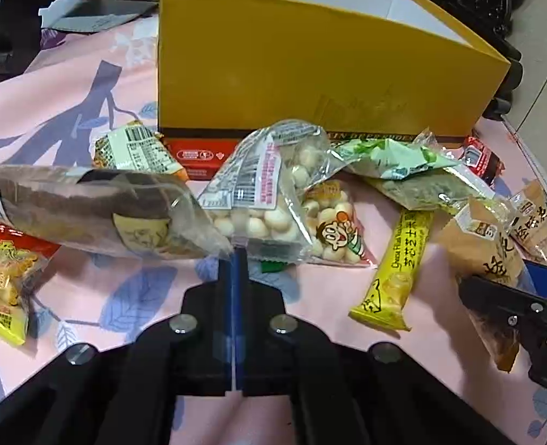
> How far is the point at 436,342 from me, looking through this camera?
roughly 18.7 centimeters
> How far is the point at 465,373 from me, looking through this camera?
roughly 17.7 centimeters
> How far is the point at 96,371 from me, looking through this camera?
roughly 6.3 centimeters
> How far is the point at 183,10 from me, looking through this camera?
roughly 15.2 centimeters
